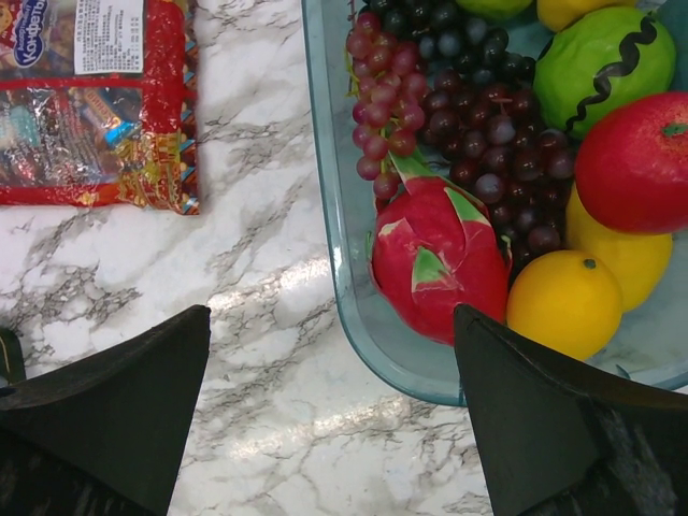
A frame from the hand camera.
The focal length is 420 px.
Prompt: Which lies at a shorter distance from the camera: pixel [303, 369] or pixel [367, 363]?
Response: pixel [367, 363]

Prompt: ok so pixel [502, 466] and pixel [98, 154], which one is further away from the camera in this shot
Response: pixel [98, 154]

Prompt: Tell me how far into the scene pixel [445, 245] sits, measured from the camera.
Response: 261 millimeters

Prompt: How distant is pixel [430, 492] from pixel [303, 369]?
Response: 153 millimeters

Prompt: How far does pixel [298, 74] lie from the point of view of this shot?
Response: 372 millimeters

